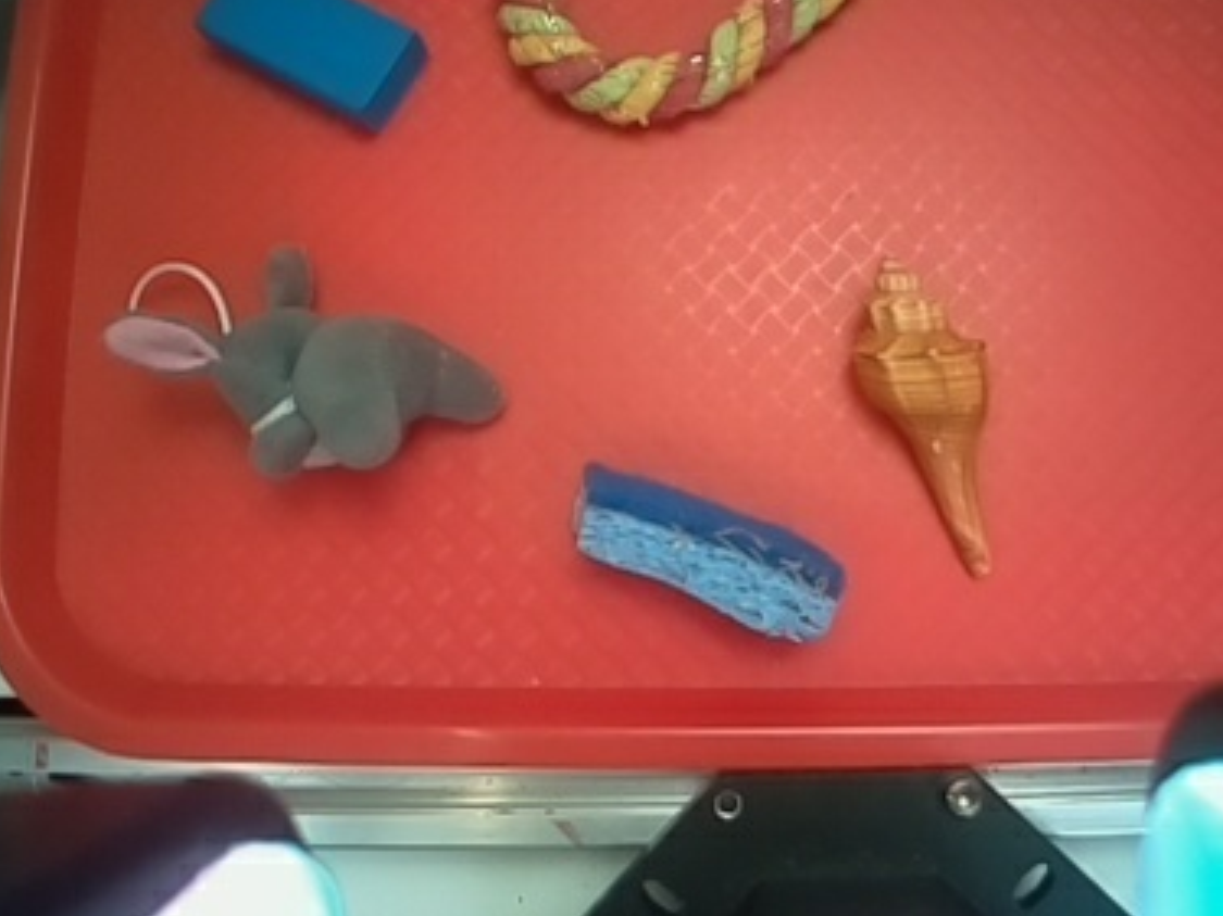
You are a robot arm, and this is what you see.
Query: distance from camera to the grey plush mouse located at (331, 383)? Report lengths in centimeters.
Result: Roughly 26.0 centimeters.
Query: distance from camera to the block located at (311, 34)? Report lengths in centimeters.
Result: Roughly 29.7 centimeters.
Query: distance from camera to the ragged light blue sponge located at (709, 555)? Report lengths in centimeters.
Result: Roughly 26.5 centimeters.
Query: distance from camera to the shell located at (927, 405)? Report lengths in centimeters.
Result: Roughly 27.7 centimeters.
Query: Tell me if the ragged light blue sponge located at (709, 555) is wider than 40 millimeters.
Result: Nope.
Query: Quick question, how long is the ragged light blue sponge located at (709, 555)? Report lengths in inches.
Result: Roughly 2.7 inches.
